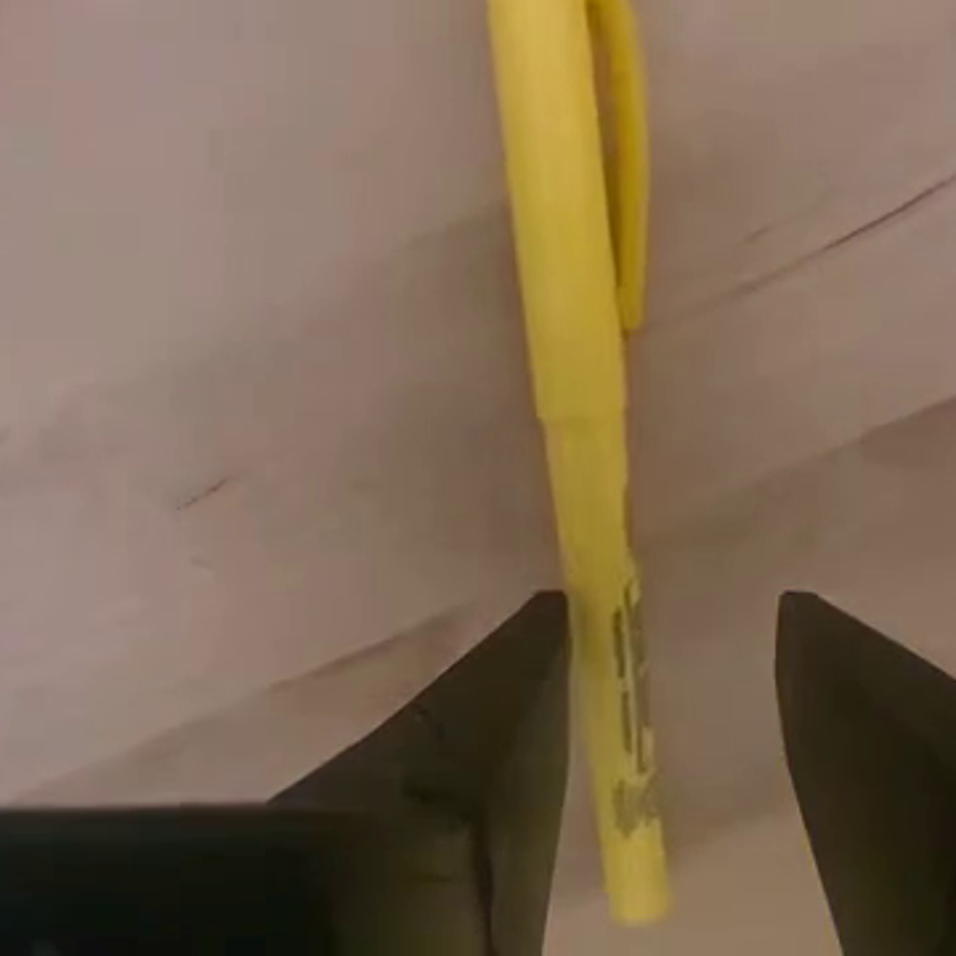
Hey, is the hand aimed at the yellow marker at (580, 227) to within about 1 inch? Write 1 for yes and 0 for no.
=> 0
